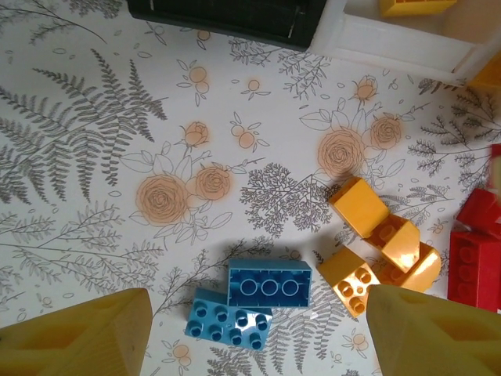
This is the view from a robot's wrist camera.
Operator: Consider two statements: the yellow brick @ [355, 203] is to the right of the blue lego @ [214, 321], and the yellow brick @ [355, 203] is to the left of the blue lego @ [214, 321]. Which statement holds, the first claim or the second claim?
Robot: The first claim
Operator: Along the camera's left-right direction, which way would the yellow brick @ [355, 203] have to move to get closer to the blue lego @ [214, 321]: left or right?
Robot: Left
